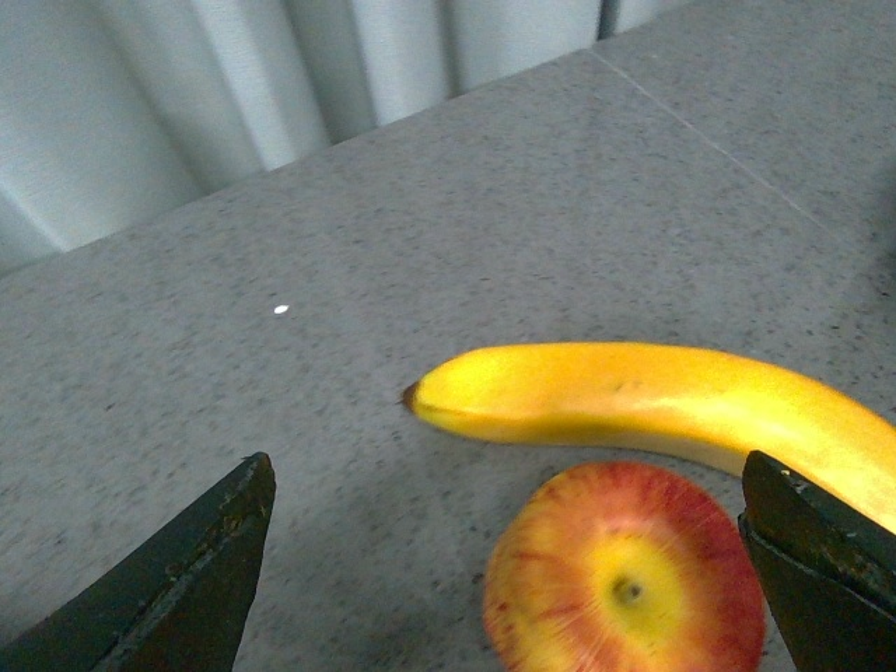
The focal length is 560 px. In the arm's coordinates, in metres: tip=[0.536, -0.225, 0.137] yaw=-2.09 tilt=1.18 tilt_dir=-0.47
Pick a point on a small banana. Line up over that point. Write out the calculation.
Small banana: pixel (644, 398)
Spot straight below the gripper: (500, 548)
Error right in the picture ≈ 0.050 m
Error up in the picture ≈ 0.055 m
Picture right, in the arm's axes = (cos(yaw), sin(yaw)) = (cos(-2.09), sin(-2.09)) = (-0.496, -0.868)
Picture up, in the arm's axes = (-sin(yaw), cos(yaw)) = (0.868, -0.496)
Move = error right × picture right + error up × picture up = 0.050 × (-0.496, -0.868) + 0.055 × (0.868, -0.496) = (0.023, -0.071) m
Goal = tip + move = (0.536, -0.225) + (0.023, -0.071) = (0.559, -0.296) m
Length of the move = √(0.023² + (-0.071)²) = 0.075 m
Already lined up (within 0.02 m)? 0.075 ≥ 0.02, so no
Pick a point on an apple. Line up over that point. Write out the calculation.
Apple: pixel (627, 590)
Spot straight below the gripper: (500, 548)
Error right in the picture ≈ 0.029 m
Error up in the picture ≈ -0.012 m
Picture right, in the arm's axes = (cos(yaw), sin(yaw)) = (cos(-2.09), sin(-2.09)) = (-0.496, -0.868)
Picture up, in the arm's axes = (-sin(yaw), cos(yaw)) = (0.868, -0.496)
Move = error right × picture right + error up × picture up = 0.029 × (-0.496, -0.868) + (-0.012) × (0.868, -0.496) = (-0.025, -0.019) m
Goal = tip + move = (0.536, -0.225) + (-0.025, -0.019) = (0.511, -0.244) m
Length of the move = √((-0.025)² + (-0.019)²) = 0.031 m
Already lined up (within 0.02 m)? 0.031 ≥ 0.02, so no
